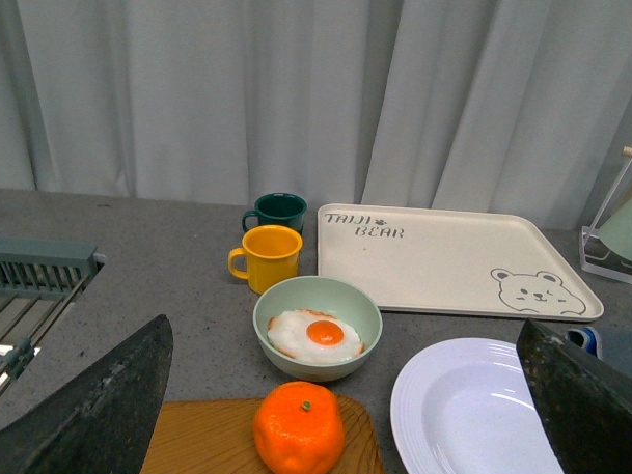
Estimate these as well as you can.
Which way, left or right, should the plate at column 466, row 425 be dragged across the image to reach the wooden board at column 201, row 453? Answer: left
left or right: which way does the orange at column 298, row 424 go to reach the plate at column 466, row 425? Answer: right
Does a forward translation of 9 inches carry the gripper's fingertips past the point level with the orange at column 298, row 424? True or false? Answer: true
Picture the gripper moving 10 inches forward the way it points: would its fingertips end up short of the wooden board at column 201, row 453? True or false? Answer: false
